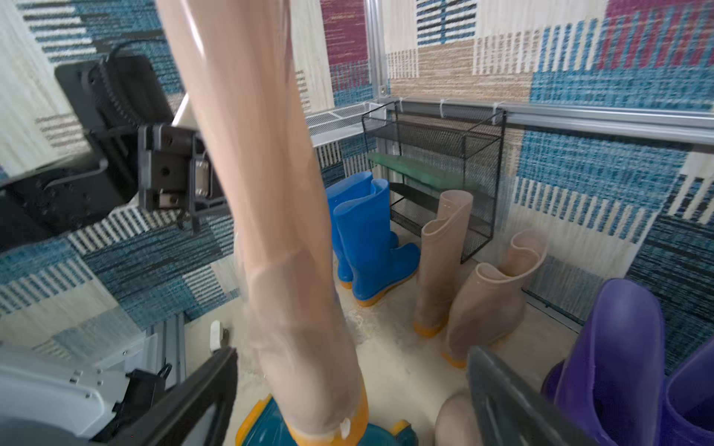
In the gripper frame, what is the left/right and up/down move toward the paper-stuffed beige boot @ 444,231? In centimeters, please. right 14.7 cm, down 10.9 cm
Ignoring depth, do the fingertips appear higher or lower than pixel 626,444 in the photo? higher
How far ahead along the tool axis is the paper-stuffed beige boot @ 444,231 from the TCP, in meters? 0.298 m
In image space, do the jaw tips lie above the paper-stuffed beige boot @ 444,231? no
